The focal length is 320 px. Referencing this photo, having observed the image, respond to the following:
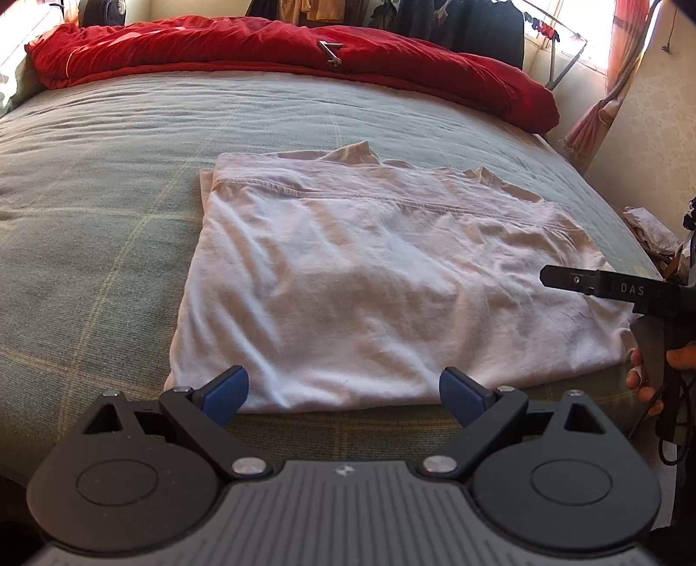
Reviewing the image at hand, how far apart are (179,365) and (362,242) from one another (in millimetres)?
156

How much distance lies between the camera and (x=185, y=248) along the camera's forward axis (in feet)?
0.685

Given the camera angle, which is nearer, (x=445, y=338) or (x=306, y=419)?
(x=306, y=419)

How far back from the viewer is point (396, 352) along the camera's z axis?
189 millimetres

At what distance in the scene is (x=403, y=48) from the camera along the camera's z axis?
643 mm

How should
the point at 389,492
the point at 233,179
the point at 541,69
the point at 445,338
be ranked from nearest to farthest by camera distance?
the point at 389,492
the point at 445,338
the point at 233,179
the point at 541,69

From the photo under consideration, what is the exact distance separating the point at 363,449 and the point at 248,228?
0.169m

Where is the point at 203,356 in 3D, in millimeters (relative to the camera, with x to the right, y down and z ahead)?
(-74, 33, 156)

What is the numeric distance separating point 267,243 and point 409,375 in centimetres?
13.0

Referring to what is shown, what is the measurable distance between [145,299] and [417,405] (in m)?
0.175

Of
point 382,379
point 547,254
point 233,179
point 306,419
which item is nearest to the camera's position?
point 306,419

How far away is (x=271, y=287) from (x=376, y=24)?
200.2cm

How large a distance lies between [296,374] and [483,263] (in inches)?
7.48

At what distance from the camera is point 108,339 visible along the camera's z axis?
0.493 ft

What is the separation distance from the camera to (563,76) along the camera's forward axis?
5.146 ft

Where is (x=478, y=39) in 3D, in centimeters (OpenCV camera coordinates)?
(81.5, -155.0, 140.2)

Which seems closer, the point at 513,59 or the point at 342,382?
the point at 342,382

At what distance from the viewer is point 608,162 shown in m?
1.319

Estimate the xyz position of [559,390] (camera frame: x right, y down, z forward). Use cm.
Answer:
(16.0, 7.3, 19.6)

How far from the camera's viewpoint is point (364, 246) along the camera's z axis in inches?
9.49

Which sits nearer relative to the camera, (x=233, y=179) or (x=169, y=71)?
(x=233, y=179)

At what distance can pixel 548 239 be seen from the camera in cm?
32.1

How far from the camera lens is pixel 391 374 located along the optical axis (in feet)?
0.587
